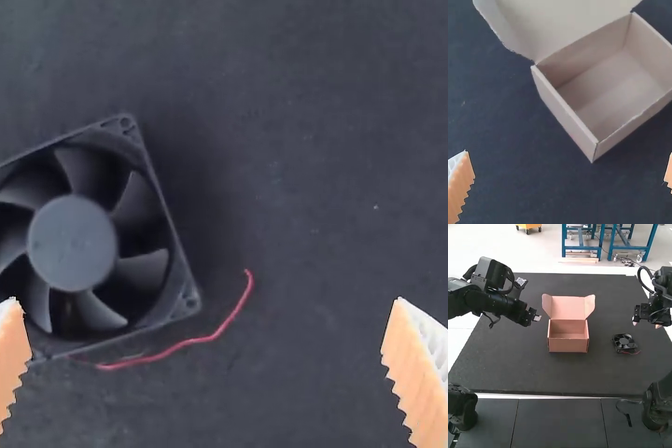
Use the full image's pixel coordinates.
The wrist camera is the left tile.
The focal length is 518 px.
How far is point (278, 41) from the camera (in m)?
0.244
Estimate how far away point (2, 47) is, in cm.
24.5
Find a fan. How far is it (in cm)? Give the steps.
Pixel: (75, 243)
Edge pixels: (41, 145), (112, 342)
Span in the image = sqrt((112 - 41)**2 + (342 - 145)**2) = 209 px
Real span ~ 9.5 cm
Distance = focal length * real span / span in the image = 518 * 9.5 / 209 = 23.5 cm
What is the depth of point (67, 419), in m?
0.254
